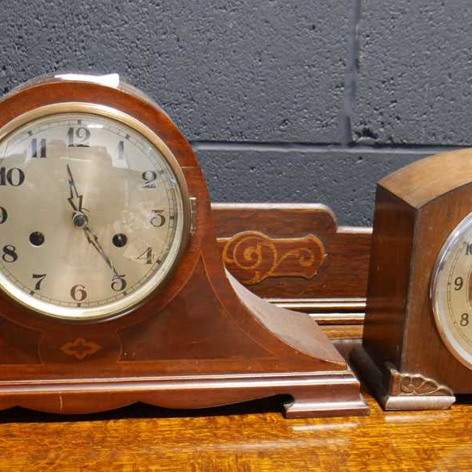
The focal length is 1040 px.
Q1. Find the depth of the carved foot near column 400, row 385. [centimeters] Roughly is fine. Return JSON.
A1. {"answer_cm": 80}

Q2. Along the viewing direction, how far away is the wooden clock case near column 59, row 355, in centimeters? Roughly is fine. Return JSON.
A2. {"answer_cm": 76}

Q3. Depth reading at the clock dial chapter ring near column 77, row 212, in centimeters? Roughly is fine. Return JSON.
A3. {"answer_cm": 73}

